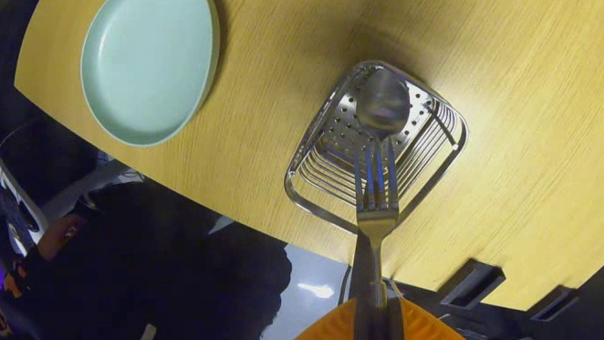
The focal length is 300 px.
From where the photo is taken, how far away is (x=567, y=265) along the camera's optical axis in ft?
0.776

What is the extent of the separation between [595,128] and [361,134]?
0.223 metres

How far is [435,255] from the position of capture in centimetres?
28.0

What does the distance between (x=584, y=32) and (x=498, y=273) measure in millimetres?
305

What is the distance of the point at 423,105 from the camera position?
0.710ft

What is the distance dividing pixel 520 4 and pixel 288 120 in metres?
0.231

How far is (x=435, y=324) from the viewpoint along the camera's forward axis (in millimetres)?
95

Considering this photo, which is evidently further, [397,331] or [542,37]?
[542,37]

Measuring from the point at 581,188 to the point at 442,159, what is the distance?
16.0cm

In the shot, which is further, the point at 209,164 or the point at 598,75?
the point at 209,164

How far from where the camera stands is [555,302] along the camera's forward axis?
0.831 feet

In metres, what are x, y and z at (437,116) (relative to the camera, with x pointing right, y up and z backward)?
(0.105, 0.050, -0.216)

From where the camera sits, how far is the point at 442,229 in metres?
0.265

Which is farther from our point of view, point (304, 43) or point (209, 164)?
point (209, 164)

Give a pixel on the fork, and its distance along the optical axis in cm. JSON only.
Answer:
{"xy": [375, 211], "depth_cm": 16.4}

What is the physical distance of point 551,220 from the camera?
0.732ft

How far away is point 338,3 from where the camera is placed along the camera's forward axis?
0.205m

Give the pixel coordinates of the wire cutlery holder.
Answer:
(375, 143)

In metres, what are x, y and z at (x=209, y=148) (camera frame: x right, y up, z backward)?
(-0.097, 0.026, -0.301)
